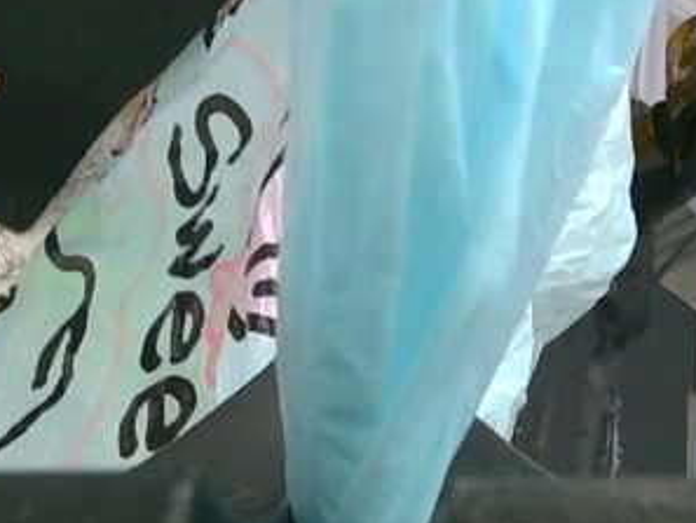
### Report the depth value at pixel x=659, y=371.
The camera is 547 millimeters from pixel x=659, y=371.

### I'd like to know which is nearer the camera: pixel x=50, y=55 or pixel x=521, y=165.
That's pixel x=521, y=165.

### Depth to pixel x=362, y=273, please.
64 millimeters, roughly.

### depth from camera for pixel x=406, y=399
68 millimeters from the camera.

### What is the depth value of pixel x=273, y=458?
That's 84 millimeters.

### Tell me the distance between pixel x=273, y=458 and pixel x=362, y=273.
Close to 27 millimeters.

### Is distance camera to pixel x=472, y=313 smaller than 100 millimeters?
yes

